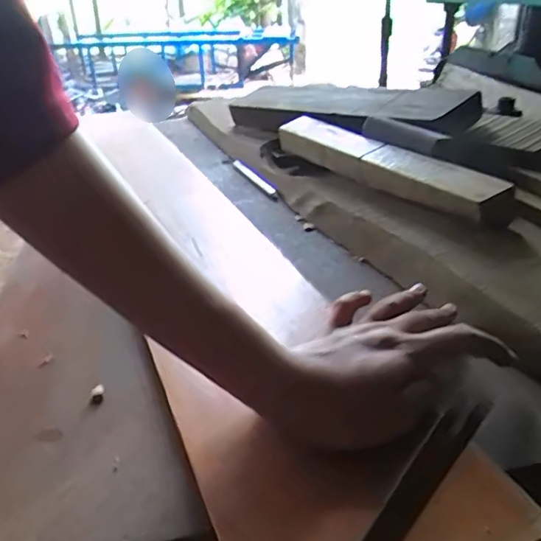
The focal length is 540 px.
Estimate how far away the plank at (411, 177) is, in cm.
54.5
